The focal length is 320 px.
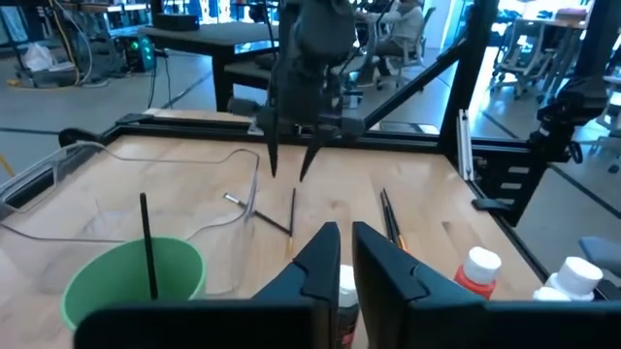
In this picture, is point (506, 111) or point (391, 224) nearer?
point (391, 224)

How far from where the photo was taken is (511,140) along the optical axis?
0.75 meters

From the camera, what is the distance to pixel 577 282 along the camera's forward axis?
0.27 meters

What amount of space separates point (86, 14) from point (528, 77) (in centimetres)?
557.9

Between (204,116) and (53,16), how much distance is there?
4163 mm

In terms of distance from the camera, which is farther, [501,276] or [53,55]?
[53,55]

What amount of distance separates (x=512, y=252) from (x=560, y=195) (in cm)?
231.3

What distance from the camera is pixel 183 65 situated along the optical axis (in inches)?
175.31

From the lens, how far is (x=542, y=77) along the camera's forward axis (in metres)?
3.99

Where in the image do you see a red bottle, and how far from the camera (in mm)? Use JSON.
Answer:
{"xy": [475, 271], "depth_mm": 276}

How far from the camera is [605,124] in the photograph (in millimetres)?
2946

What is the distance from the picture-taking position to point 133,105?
10.619 feet

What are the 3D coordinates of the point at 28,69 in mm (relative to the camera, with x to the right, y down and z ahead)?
(-3226, -1231, 3532)

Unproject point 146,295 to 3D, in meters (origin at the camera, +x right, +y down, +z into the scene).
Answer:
(-0.132, 0.093, 0.247)

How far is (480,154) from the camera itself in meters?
0.70

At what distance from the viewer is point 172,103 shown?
3176 mm

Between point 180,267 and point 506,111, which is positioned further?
point 506,111

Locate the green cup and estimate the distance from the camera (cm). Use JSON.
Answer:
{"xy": [137, 282], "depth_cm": 24.1}

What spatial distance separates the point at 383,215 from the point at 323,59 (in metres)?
0.27
